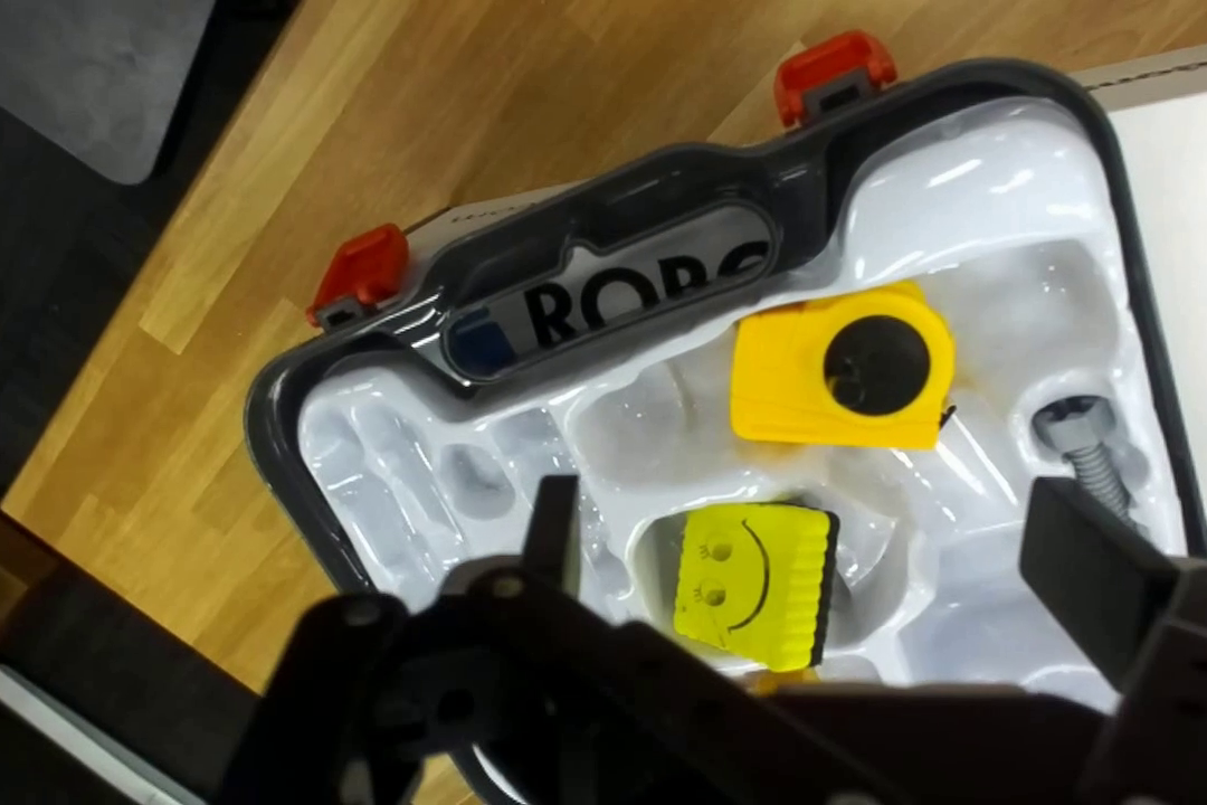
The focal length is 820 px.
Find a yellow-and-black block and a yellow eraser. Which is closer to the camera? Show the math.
Yellow-and-black block: pixel (764, 379), depth ≈ 23.8 cm
Yellow eraser: pixel (726, 580), depth ≈ 26.2 cm
Compare the depths: 23.8 < 26.2
Answer: yellow-and-black block
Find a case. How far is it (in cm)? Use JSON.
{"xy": [977, 168], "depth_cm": 20.0}
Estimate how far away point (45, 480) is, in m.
0.498
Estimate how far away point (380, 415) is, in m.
0.271
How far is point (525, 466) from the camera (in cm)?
26.5
